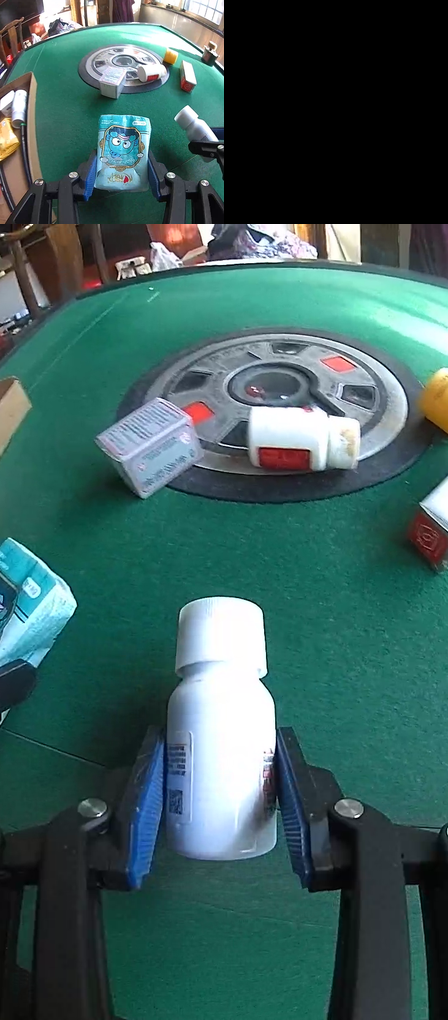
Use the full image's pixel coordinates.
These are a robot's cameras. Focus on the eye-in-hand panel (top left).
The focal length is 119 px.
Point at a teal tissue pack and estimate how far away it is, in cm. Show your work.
Location: (123, 151)
Endpoints: (97, 152), (147, 154)
Size in the image = sqrt((147 - 97)^2 + (154 - 152)^2) = 50 px
True size ≈ 4.7 cm
Distance = focal length * true size / size in the image = 119 * 4.7 / 50 = 11.2 cm
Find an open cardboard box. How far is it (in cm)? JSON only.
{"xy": [33, 91], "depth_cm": 19.2}
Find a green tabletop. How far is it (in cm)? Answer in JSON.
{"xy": [61, 99], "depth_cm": 20.8}
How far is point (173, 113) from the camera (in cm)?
20.0
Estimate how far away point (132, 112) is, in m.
0.197
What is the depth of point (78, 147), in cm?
16.5
